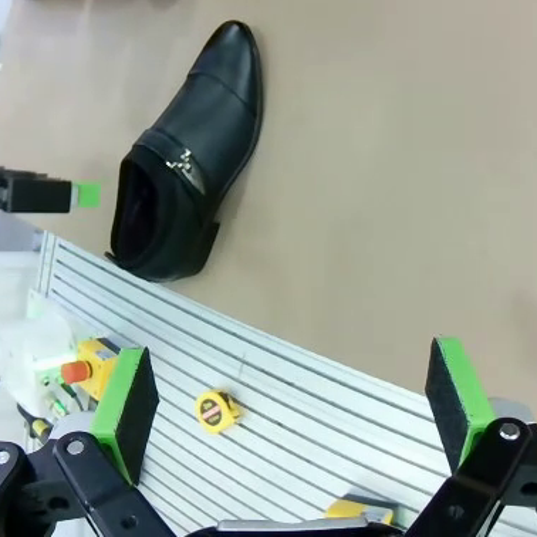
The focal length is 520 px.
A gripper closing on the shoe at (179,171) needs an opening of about 10.1 centimetres.
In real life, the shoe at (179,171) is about 26.6 centimetres long.
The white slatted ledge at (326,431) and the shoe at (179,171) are 37.2 centimetres apart.
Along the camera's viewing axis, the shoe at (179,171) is 46.5 centimetres out.
